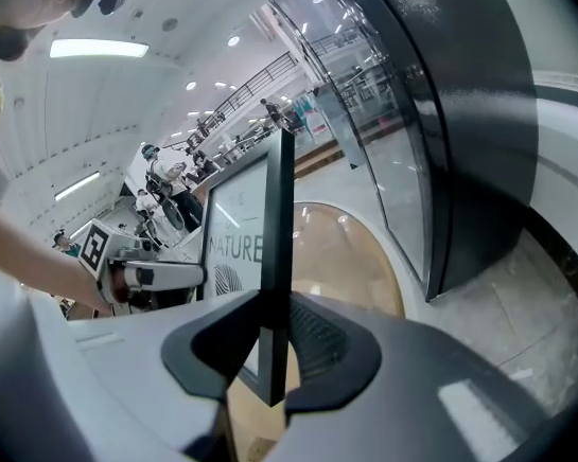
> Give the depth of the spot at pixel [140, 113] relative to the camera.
about 76.8in
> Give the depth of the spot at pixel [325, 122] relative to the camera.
about 75.5in
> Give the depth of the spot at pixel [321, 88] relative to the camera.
about 39.2in
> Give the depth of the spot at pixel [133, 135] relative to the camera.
about 90.9in
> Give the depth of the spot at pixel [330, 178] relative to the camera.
about 60.6in
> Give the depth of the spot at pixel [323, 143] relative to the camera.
about 80.5in
